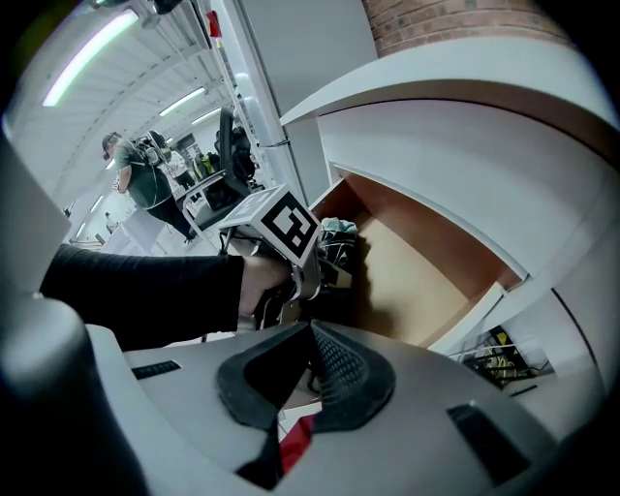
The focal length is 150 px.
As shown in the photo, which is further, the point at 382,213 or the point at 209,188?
the point at 209,188

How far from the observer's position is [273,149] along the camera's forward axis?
0.467m

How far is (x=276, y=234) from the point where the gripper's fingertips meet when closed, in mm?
74

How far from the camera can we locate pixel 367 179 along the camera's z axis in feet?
0.606

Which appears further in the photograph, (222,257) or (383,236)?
(383,236)

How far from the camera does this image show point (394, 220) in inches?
8.51

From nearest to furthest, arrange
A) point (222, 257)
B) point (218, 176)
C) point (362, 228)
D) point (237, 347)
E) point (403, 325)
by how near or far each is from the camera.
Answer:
point (237, 347) → point (222, 257) → point (403, 325) → point (362, 228) → point (218, 176)

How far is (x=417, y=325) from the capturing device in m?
0.167

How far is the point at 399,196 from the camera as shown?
0.148 m

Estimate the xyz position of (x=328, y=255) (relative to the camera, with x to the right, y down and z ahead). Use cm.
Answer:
(3.1, 0.7, 24.4)

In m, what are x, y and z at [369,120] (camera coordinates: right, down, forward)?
(0.061, -0.133, 0.114)

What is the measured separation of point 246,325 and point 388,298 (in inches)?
8.15

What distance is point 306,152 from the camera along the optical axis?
0.490 meters

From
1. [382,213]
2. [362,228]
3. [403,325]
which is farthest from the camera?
[362,228]

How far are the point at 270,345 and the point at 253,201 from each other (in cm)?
13.5

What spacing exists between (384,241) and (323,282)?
0.505 feet

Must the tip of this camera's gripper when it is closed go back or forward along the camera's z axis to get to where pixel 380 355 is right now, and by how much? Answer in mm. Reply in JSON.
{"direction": "back", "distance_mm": 47}

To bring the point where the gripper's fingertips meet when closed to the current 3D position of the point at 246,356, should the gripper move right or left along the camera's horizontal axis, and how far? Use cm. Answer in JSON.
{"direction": "left", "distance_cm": 2.4}

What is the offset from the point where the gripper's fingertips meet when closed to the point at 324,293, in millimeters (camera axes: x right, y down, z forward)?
(25, 3, 84)

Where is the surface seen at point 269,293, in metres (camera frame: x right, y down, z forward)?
(-0.044, 0.046, 0.152)

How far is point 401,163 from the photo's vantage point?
11.2cm

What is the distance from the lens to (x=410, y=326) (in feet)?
0.564

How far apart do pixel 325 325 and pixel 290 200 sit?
11.9cm

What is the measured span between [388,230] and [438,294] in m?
0.145

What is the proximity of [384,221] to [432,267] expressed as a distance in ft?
0.397

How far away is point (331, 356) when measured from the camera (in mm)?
77

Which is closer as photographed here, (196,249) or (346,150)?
(346,150)
